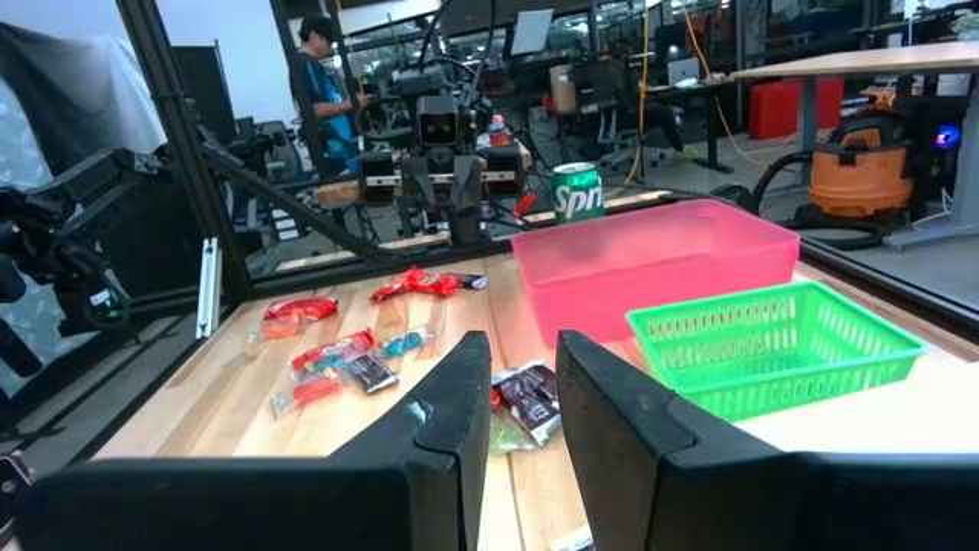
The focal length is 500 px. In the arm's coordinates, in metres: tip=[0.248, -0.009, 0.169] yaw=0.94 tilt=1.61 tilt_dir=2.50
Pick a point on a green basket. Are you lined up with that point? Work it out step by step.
Green basket: at (762, 351)
Where the gripper would land if lowered vertically: below the picture
Error right in the picture ≈ 0.183 m
Error up in the picture ≈ 0.254 m
Picture right, in the arm's axes = (cos(yaw), sin(yaw)) = (cos(0.94), sin(0.94)) = (0.590, 0.808)
Picture up, in the arm's axes = (-sin(yaw), cos(yaw)) = (-0.808, 0.590)
Move = error right * picture right + error up * picture up = 0.183 * (0.590, 0.808) + 0.254 * (-0.808, 0.590) = (-0.097, 0.298) m
Goal = tip + move = (0.248, -0.009) + (-0.097, 0.298) = (0.151, 0.289) m
Distance to move = sqrt((-0.097)^2 + 0.298^2) = 0.313 m
Lined up (within 0.02 m)? 0.313 >= 0.02, so no
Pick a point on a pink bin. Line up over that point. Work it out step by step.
Pink bin: at (695, 260)
Where the gripper would land if lowered vertically: below the picture
Error right in the picture ≈ 0.159 m
Error up in the picture ≈ 0.323 m
Picture right, in the arm's axes = (cos(yaw), sin(yaw)) = (cos(0.94), sin(0.94)) = (0.590, 0.808)
Picture up, in the arm's axes = (-sin(yaw), cos(yaw)) = (-0.808, 0.590)
Move = error right * picture right + error up * picture up = 0.159 * (0.590, 0.808) + 0.323 * (-0.808, 0.590) = (-0.167, 0.319) m
Goal = tip + move = (0.248, -0.009) + (-0.167, 0.319) = (0.081, 0.310) m
Distance to move = sqrt((-0.167)^2 + 0.319^2) = 0.360 m
Lined up already (within 0.02 m)? 0.360 >= 0.02, so no
